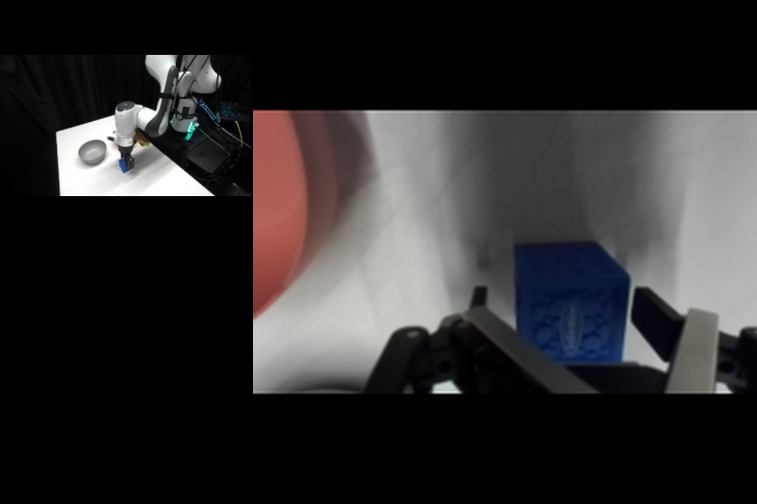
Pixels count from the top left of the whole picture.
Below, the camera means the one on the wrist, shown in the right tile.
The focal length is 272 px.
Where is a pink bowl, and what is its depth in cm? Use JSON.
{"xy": [276, 215], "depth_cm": 16.5}
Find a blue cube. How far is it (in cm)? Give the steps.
Location: (568, 302)
Edge pixels: (517, 302), (627, 302)
Apparent size = 627 - 517 = 110 px
True size ≈ 5.2 cm
Depth = focal length × true size / apparent size = 272 × 5.2 / 110 = 12.9 cm
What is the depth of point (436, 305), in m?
0.181
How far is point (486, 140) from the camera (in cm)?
14.8
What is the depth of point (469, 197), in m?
0.158
